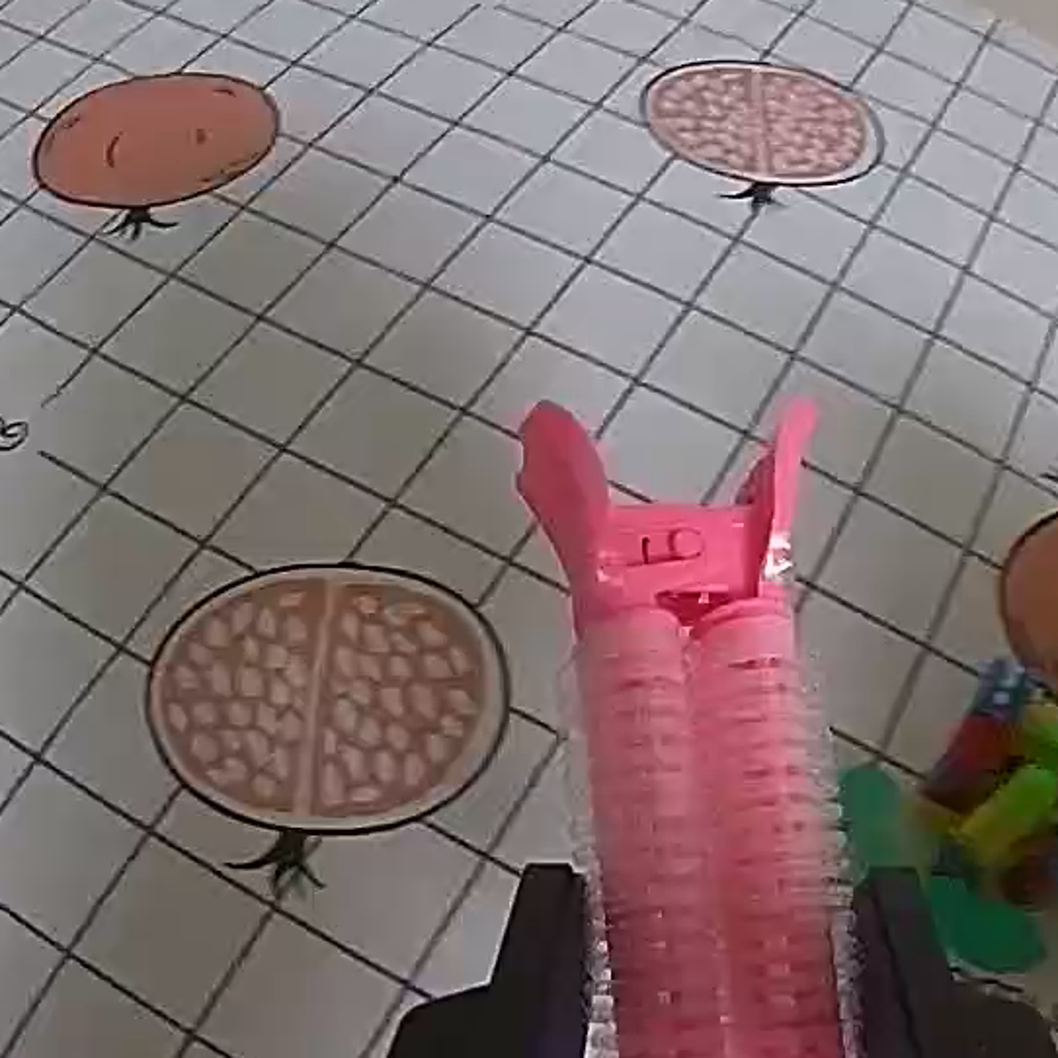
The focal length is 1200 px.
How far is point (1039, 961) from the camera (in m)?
0.230
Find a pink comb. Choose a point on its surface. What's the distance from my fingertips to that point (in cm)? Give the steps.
Where the fingertips would meet: at (704, 912), depth ≈ 13.1 cm
Pink comb: at (707, 783), depth ≈ 11.5 cm
Ahead = object depth − fingertip depth = 11.5 − 13.1 = -1.6 cm
Right of the fingertips ≈ 0.0 cm
Down from the fingertips ≈ -1.7 cm
Total distance = √(ahead² + right² + down²) = √((-1.6)² + 0.0² + (-1.7)²) = 2.3 cm
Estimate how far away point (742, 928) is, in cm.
11.2
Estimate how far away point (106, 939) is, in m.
0.198
